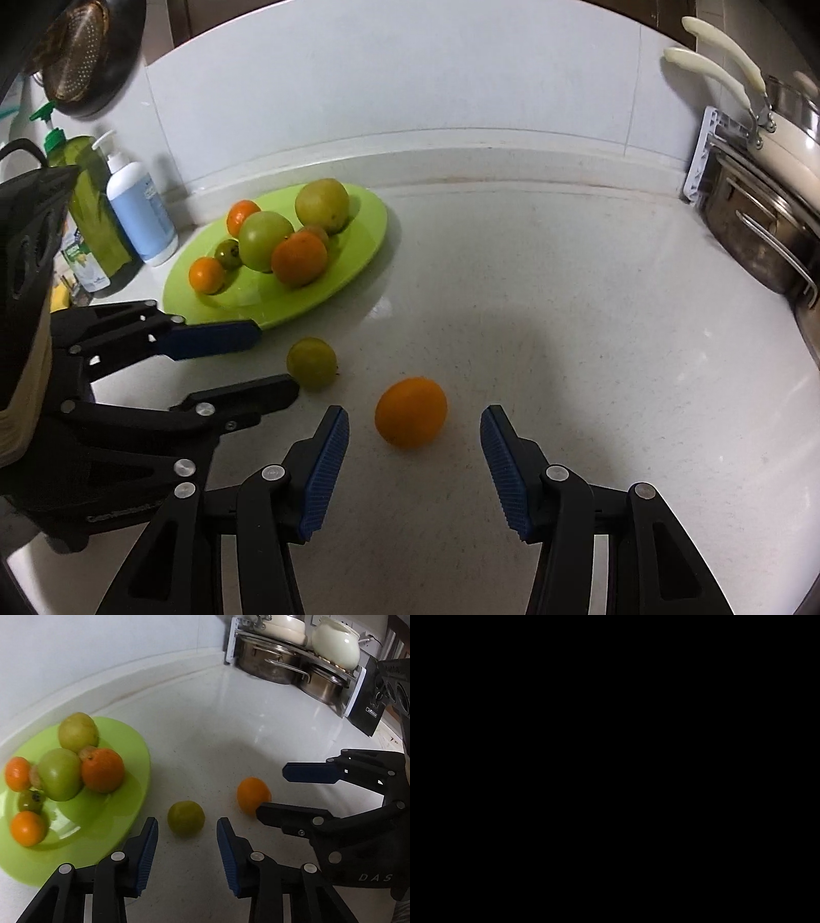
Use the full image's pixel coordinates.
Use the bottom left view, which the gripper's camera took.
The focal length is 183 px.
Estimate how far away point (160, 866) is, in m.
0.13
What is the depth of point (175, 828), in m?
0.14
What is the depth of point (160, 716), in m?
0.27
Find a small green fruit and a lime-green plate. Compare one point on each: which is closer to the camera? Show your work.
Small green fruit: at (186, 818), depth ~ 13.4 cm
Lime-green plate: at (136, 758), depth ~ 17.9 cm
Depths: 13.4 < 17.9
Closer: small green fruit
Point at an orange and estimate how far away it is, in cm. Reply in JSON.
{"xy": [253, 795], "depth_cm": 14.7}
